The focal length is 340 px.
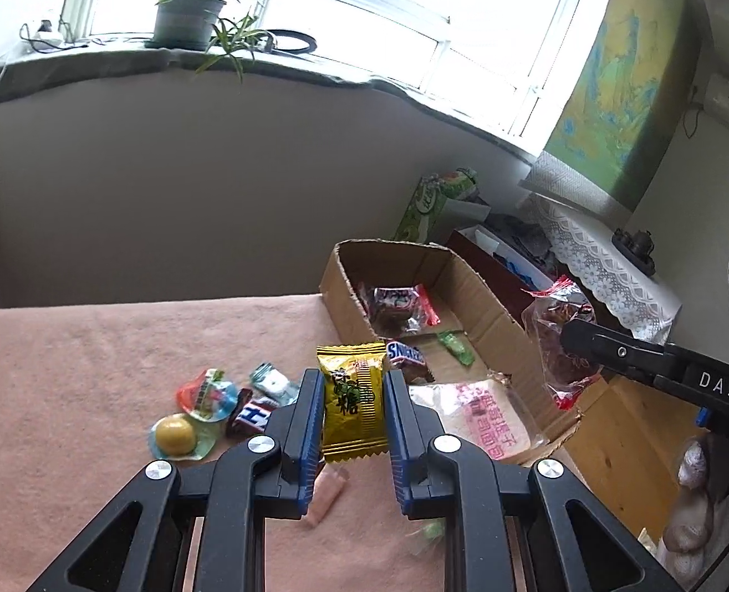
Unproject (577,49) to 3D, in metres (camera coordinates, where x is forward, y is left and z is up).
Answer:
(1.352, -1.315, 1.481)

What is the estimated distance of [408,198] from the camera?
0.904 m

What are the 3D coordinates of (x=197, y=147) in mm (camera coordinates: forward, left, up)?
(553, 318, 285)

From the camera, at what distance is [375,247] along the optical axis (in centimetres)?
36.0

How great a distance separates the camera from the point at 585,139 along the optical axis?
99.8 centimetres

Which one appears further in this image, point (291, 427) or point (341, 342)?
point (341, 342)

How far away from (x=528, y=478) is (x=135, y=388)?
25.3 cm

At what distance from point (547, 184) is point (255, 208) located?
100.5cm

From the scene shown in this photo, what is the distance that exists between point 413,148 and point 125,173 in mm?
662

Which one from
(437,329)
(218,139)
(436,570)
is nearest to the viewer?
(436,570)

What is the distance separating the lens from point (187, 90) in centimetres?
46.9

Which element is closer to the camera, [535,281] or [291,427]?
[291,427]

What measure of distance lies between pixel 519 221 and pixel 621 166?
2.796ft

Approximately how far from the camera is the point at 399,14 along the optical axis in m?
1.127

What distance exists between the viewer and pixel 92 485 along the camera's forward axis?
0.140 meters

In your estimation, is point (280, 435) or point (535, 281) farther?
point (535, 281)

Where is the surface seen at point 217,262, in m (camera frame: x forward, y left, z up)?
(0.758, 0.351, 0.079)

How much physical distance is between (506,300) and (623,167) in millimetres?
1277

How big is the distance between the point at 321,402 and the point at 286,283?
840mm

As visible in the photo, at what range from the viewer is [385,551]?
18.3 cm

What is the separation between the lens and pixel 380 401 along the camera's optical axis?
0.384ft

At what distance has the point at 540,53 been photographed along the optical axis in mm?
1473

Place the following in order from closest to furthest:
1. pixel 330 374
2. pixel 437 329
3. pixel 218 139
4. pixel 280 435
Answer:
pixel 280 435, pixel 330 374, pixel 437 329, pixel 218 139
